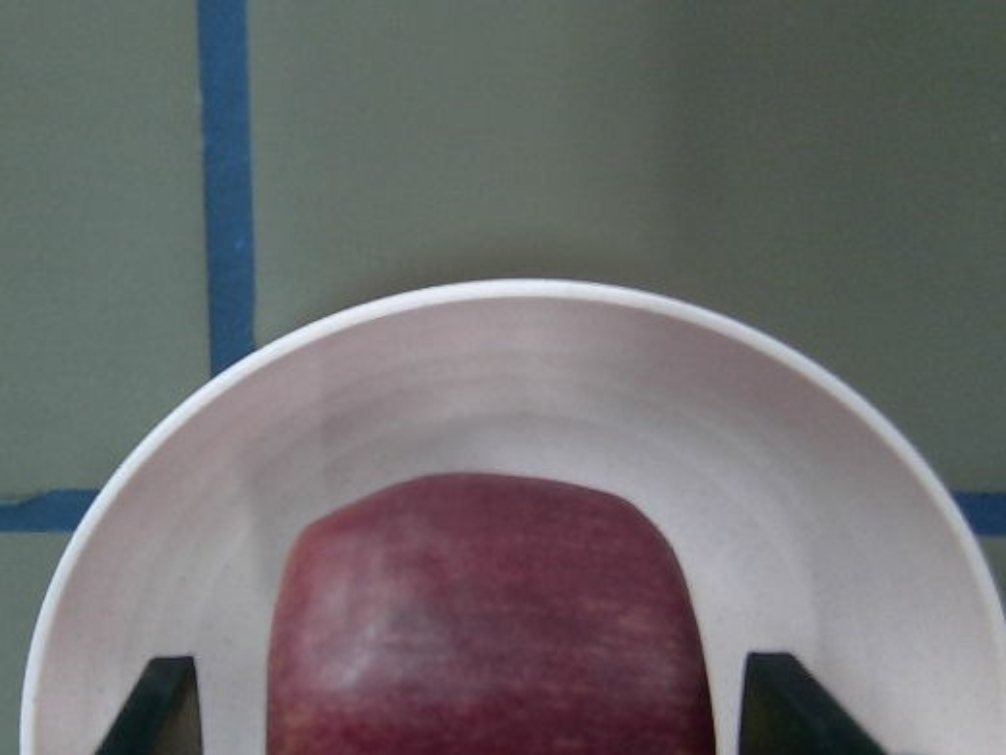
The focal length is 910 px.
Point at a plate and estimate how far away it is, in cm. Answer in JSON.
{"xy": [542, 370], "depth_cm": 17.8}
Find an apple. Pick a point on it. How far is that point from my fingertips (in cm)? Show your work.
Where the fingertips would meet: at (467, 681), depth ~ 15.9 cm
Apple: at (496, 697), depth ~ 12.0 cm
Ahead = object depth - fingertip depth = 12.0 - 15.9 = -3.9 cm
Right of the fingertips ~ 0.1 cm
Down from the fingertips ~ -0.7 cm
Total distance = sqrt(ahead**2 + right**2 + down**2) = sqrt((-3.9)**2 + 0.1**2 + (-0.7)**2) = 4.0 cm
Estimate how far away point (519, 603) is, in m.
0.13
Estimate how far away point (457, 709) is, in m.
0.12
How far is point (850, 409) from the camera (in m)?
0.17
